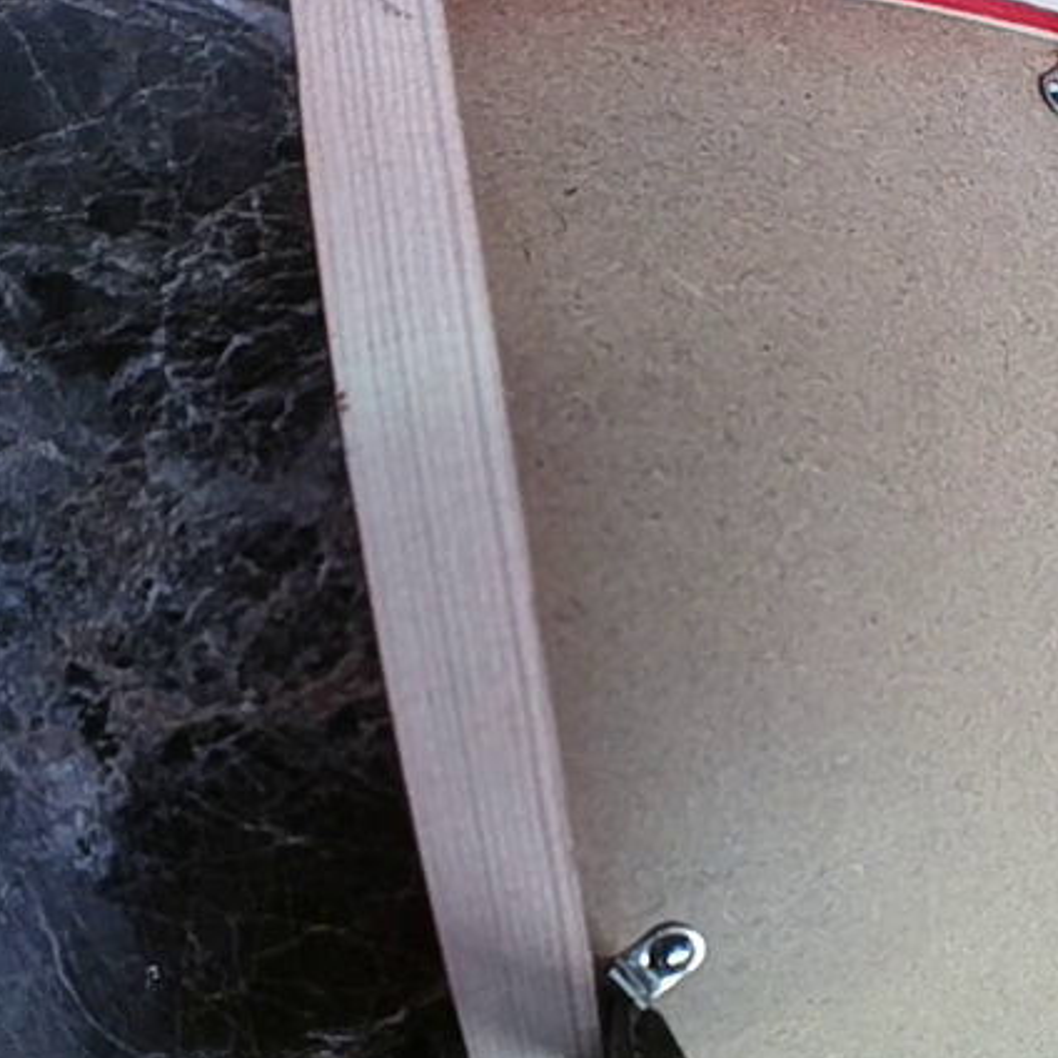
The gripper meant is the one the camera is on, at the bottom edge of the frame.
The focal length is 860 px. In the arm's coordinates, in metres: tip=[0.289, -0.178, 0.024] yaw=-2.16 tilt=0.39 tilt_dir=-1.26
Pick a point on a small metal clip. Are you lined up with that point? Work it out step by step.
Small metal clip: at (669, 951)
Spot straight below the gripper: (519, 996)
Error right in the image ~ 0.019 m
Error up in the image ~ 0.006 m
Image right, in the arm's axes = (cos(yaw), sin(yaw)) = (cos(-2.16), sin(-2.16)) = (-0.556, -0.831)
Image up, in the arm's axes = (-sin(yaw), cos(yaw)) = (0.831, -0.556)
Move = error right * image right + error up * image up = 0.019 * (-0.556, -0.831) + 0.006 * (0.831, -0.556) = (-0.006, -0.019) m
New position = tip + move = (0.289, -0.178) + (-0.006, -0.019) = (0.283, -0.197) m
Distance to move = sqrt((-0.006)**2 + (-0.019)**2) = 0.01992 m
Lined up (within 0.02 m)? 0.01992 < 0.02, so yes
